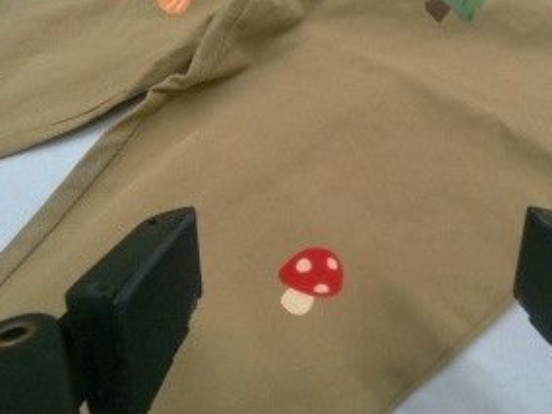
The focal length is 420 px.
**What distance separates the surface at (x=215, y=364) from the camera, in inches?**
Approx. 5.7 inches.

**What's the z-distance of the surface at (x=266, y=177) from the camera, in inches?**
Approx. 7.1 inches.

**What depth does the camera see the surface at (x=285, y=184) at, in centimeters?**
Approx. 17.6 centimeters.

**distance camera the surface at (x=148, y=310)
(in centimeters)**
Approx. 7.5 centimeters.

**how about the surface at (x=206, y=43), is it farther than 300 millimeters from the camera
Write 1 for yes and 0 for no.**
0

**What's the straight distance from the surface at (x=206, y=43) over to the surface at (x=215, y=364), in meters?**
Approx. 0.136 meters.

